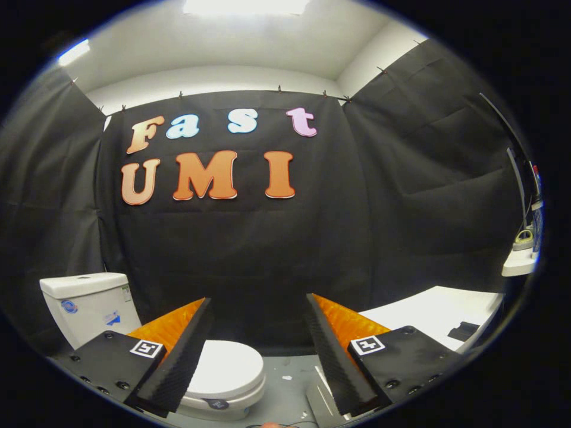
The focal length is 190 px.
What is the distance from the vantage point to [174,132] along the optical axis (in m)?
1.121

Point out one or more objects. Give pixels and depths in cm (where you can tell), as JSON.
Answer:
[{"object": "white bench", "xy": [433, 312]}, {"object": "small shelf", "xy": [519, 262]}, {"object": "cistern", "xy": [88, 303]}, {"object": "black cloth wall", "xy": [242, 249], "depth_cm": 107.8}, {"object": "floor", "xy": [290, 380]}, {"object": "white toilet", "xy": [225, 380]}]

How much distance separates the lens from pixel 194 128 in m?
1.145

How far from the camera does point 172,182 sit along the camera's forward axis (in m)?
1.065

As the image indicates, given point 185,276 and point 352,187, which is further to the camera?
point 352,187

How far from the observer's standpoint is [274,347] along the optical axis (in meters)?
1.022

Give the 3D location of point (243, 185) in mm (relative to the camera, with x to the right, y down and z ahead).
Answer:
(-245, -194, 1127)

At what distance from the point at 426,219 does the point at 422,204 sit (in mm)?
91

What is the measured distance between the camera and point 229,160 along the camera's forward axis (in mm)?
1132

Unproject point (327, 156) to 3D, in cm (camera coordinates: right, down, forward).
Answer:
(28.6, -43.6, 122.9)

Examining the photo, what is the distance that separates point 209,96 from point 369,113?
1242 millimetres

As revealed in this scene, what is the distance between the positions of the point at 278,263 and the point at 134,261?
962 mm

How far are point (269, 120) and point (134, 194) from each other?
3.621ft

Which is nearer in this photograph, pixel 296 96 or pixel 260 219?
pixel 260 219

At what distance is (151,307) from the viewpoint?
0.966 metres

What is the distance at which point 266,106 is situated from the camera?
1248 millimetres

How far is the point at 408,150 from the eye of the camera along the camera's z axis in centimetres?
91.4

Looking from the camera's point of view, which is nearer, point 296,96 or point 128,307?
point 128,307
